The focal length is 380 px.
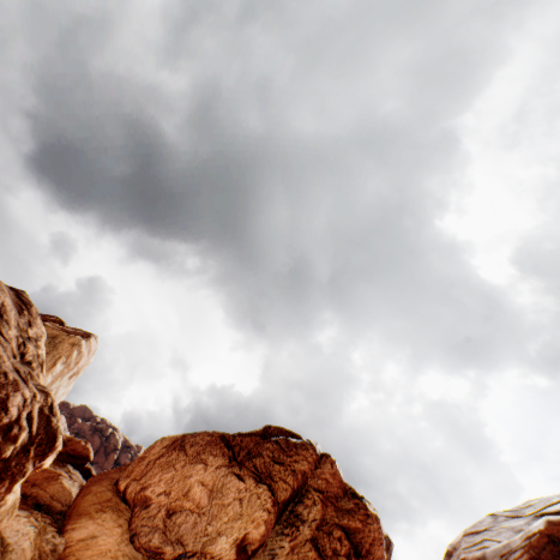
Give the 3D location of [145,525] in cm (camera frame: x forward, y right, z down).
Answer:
(2827, -1040, 1881)

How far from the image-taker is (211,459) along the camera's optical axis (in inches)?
1231

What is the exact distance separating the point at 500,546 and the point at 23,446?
17334 mm

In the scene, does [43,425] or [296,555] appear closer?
[43,425]

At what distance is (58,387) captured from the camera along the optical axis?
34.3m

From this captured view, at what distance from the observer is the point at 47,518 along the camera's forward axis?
30.3 m

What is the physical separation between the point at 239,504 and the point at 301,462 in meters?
6.08

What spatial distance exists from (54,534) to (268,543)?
1641 cm

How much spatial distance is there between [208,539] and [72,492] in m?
16.5

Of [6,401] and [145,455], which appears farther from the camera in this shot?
[145,455]

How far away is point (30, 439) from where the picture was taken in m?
15.9

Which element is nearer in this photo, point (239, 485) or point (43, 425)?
point (43, 425)

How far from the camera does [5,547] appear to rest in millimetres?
23408

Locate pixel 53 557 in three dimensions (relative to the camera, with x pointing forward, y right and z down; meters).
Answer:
(27.30, -17.26, 21.00)

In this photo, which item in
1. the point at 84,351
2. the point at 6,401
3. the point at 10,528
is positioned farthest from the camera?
the point at 84,351

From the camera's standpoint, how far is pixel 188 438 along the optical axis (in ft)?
113

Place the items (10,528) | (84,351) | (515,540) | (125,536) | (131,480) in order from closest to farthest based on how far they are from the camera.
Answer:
(515,540)
(10,528)
(125,536)
(131,480)
(84,351)

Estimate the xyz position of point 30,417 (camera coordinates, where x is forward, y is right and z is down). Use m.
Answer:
(16.17, -11.28, 6.23)

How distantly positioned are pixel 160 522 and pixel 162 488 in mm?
2312

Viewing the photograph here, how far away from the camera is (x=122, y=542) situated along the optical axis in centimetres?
2828

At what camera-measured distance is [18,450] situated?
50.1 ft

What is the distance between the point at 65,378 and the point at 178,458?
13270mm

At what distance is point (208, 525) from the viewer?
27.2 m
